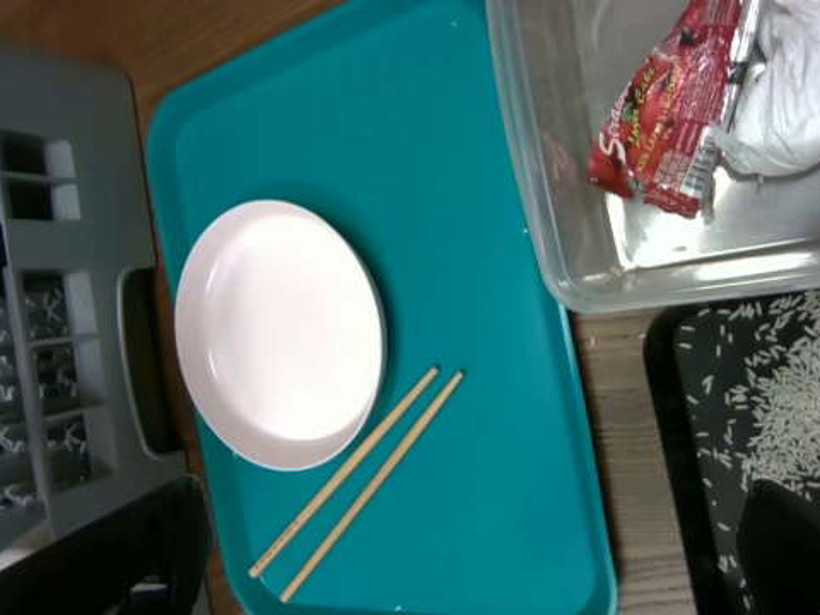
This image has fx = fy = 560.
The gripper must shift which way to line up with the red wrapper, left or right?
Right, judging by the image.
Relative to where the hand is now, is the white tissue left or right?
I'm going with right.
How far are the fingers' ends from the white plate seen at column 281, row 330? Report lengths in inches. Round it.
approx 13 inches
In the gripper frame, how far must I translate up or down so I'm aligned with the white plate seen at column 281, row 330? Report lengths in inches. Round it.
Move 4 inches down.
